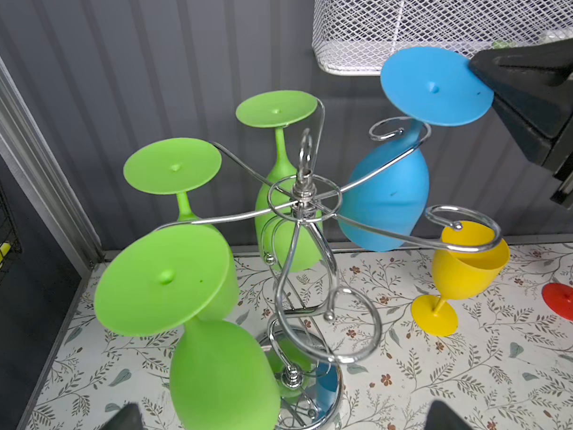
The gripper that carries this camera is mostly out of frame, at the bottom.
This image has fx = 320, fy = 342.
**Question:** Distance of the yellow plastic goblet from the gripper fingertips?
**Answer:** approx 39.4 cm

